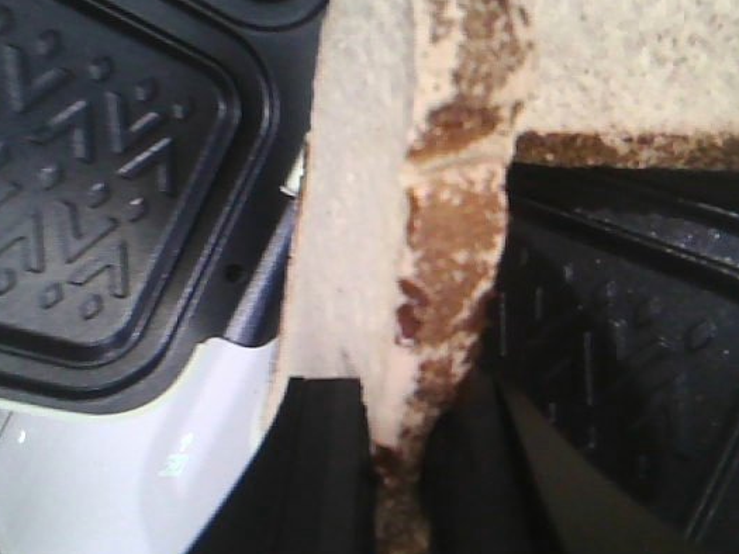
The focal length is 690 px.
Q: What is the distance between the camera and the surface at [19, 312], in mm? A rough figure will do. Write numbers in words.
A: two hundred seven millimetres
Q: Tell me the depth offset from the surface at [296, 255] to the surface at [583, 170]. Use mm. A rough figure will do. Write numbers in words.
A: twenty-eight millimetres
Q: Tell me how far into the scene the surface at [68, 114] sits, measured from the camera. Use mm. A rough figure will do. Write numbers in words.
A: one hundred ninety-nine millimetres
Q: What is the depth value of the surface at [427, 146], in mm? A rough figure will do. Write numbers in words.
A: eighty-five millimetres
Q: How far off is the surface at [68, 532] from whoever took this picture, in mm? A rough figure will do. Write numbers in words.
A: three hundred ninety-one millimetres
